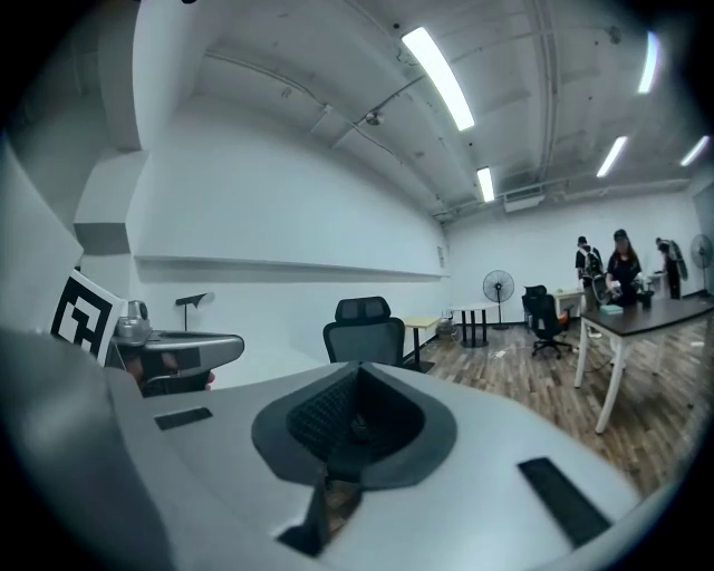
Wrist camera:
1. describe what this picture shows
A fisheye view over a pale gripper of a white-walled room with a wood-look floor, office chairs, tables, standing fans and a few people toward the right.
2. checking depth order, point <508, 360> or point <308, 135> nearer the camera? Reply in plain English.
Point <308, 135>.
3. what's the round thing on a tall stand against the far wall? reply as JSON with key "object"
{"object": "pedestal fan"}
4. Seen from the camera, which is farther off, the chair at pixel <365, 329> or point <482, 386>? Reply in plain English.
Point <482, 386>, I'd say.
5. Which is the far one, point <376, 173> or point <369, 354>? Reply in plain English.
It would be point <376, 173>.
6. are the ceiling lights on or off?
The ceiling lights are on.
